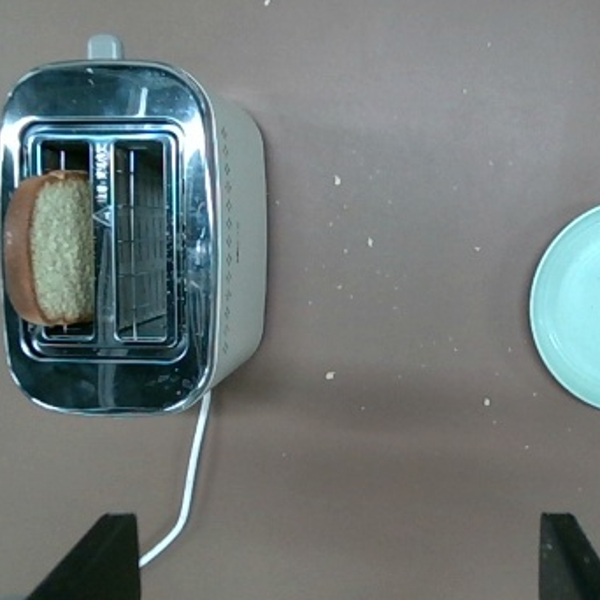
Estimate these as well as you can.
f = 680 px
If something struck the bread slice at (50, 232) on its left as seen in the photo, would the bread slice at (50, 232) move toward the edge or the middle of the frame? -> The middle
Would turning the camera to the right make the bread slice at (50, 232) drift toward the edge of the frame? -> Yes
